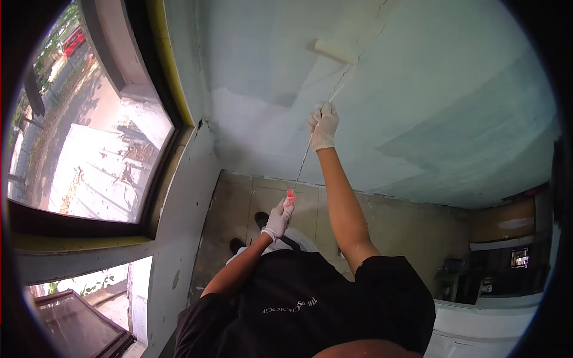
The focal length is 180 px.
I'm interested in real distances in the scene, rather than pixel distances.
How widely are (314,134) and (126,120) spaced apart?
1.827m

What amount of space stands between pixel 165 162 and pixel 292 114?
0.555 metres

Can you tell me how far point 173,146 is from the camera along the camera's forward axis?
2.113 feet

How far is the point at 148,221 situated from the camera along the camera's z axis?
0.540m

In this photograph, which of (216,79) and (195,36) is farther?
(216,79)

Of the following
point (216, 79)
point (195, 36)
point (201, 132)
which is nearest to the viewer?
point (195, 36)

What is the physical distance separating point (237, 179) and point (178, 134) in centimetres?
86.8

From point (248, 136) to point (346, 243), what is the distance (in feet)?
2.398

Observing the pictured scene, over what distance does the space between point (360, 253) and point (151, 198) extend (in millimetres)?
713

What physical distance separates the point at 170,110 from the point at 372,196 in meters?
2.014

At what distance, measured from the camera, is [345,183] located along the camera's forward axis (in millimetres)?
443

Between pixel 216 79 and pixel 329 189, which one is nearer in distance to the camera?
pixel 329 189

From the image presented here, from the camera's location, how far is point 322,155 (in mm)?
458

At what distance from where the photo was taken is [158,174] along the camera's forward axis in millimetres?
592

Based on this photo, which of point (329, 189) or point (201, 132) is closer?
point (329, 189)

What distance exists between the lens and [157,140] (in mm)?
1086

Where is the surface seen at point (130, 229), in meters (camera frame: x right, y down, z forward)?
(-0.554, 0.166, 0.460)

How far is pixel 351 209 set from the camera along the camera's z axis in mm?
428

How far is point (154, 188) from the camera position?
579 millimetres

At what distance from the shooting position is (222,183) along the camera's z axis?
145.2cm

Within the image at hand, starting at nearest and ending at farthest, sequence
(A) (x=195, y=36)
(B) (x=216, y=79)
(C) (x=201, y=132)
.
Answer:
(A) (x=195, y=36)
(B) (x=216, y=79)
(C) (x=201, y=132)

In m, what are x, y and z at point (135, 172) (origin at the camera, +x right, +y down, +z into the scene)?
(-1.616, -0.107, 1.467)

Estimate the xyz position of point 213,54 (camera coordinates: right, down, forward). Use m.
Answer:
(-0.215, -0.380, 0.413)
